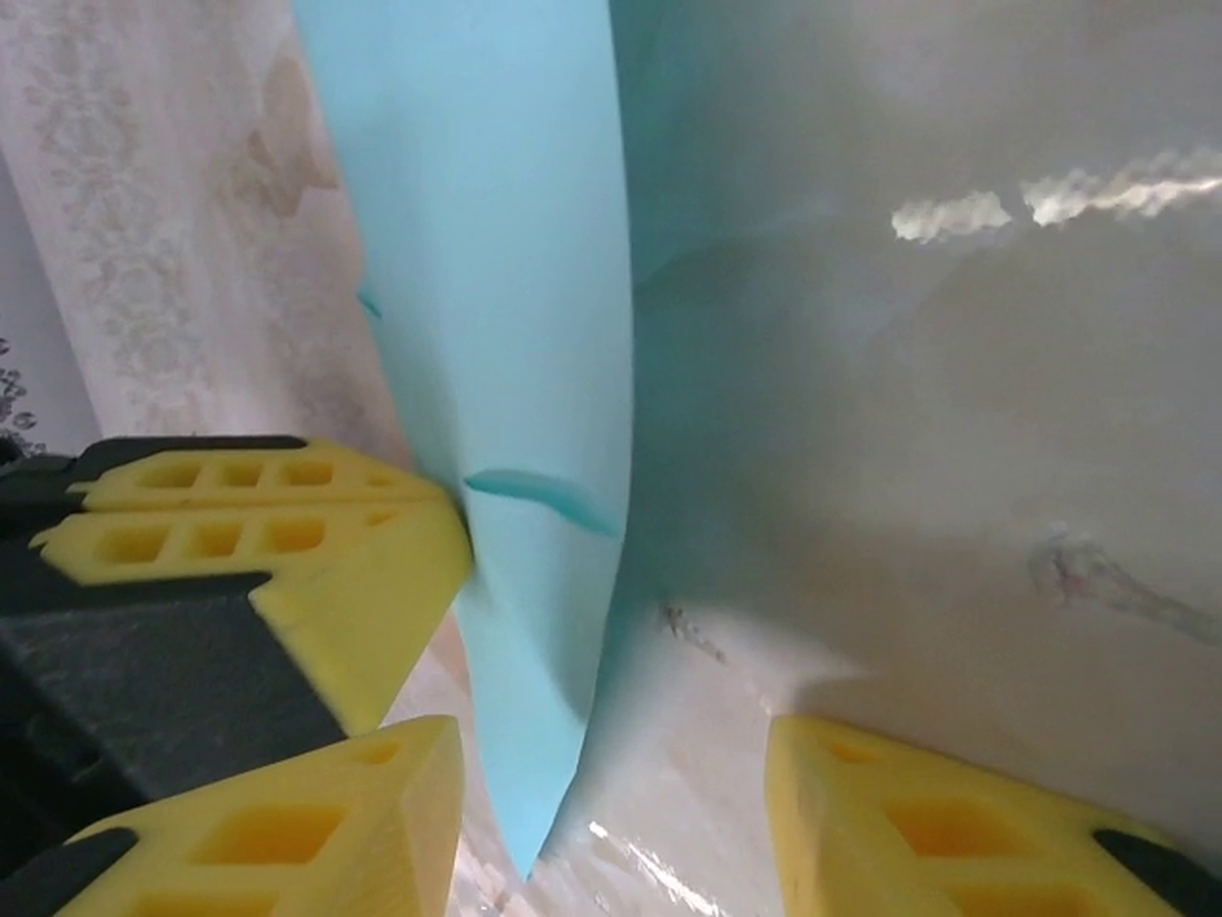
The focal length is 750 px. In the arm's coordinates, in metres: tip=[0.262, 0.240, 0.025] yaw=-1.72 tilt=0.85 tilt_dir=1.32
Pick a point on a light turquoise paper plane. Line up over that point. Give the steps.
Light turquoise paper plane: pixel (472, 109)
Where the gripper would land: (701, 696)
Offset right in the picture ≈ -0.042 m
Offset up in the picture ≈ 0.075 m
Picture right, in the arm's axes = (cos(yaw), sin(yaw)) = (cos(-1.72), sin(-1.72)) = (-0.149, -0.989)
Picture up, in the arm's axes = (-sin(yaw), cos(yaw)) = (0.989, -0.149)
Move = offset right · picture right + offset up · picture up = -0.042 · (-0.149, -0.989) + 0.075 · (0.989, -0.149) = (0.080, 0.030) m
Target = tip + move = (0.262, 0.240) + (0.080, 0.030) = (0.342, 0.270) m
Distance to move = √(0.080² + 0.030²) = 0.085 m
Lined up to begin with (within 0.02 m)? 0.085 ≥ 0.02, so no
